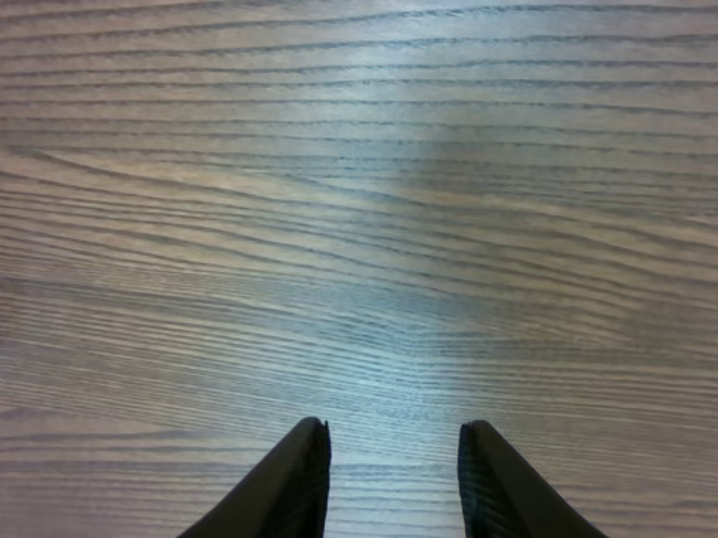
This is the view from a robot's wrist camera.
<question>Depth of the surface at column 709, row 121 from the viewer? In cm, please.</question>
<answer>20.1 cm</answer>
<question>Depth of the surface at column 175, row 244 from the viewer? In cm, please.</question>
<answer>26.2 cm</answer>
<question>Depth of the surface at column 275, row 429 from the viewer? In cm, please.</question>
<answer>29.6 cm</answer>
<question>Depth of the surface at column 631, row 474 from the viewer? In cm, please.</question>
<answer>26.9 cm</answer>
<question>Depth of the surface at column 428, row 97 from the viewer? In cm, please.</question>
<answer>21.7 cm</answer>
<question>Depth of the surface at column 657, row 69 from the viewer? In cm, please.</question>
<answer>19.8 cm</answer>
